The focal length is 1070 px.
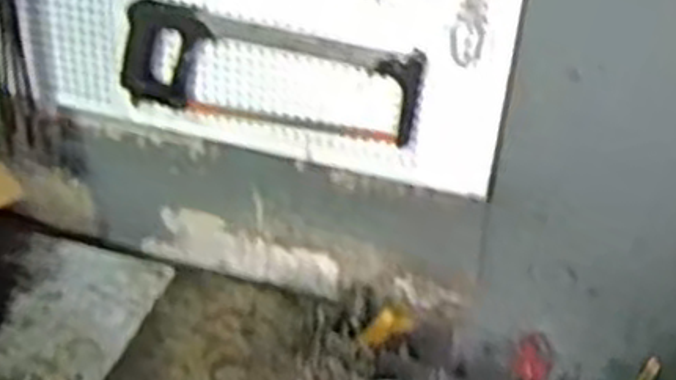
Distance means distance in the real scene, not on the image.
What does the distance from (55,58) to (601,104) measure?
29.02 inches

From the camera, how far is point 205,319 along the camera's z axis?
1546 mm

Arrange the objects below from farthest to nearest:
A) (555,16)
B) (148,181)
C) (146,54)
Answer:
(148,181), (146,54), (555,16)

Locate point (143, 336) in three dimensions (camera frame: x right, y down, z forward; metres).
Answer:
(-0.275, 0.208, 1.507)

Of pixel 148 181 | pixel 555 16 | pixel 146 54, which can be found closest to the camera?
pixel 555 16

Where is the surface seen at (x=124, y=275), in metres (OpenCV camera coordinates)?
(-0.324, 0.130, 1.622)

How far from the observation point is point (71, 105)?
60.76 inches

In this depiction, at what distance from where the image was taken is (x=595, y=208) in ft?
4.456

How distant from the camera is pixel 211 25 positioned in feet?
4.455

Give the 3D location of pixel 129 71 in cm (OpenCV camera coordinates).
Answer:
(-27.3, -15.5, 141.3)

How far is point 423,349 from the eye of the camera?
169.6 cm

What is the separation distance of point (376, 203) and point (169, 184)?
32.7 cm

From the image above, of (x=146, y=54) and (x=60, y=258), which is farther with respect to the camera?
(x=60, y=258)

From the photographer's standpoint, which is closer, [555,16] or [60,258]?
[555,16]

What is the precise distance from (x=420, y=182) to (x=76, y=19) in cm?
51.1

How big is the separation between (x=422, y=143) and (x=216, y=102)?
278 millimetres

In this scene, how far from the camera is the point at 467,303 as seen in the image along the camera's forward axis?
151.5cm

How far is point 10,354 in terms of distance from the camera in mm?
1462

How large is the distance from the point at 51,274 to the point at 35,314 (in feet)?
0.267

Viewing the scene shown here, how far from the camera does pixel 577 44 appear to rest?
4.137 ft

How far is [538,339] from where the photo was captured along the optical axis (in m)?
1.469

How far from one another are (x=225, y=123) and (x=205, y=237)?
0.256 metres

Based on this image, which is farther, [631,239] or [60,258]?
[60,258]
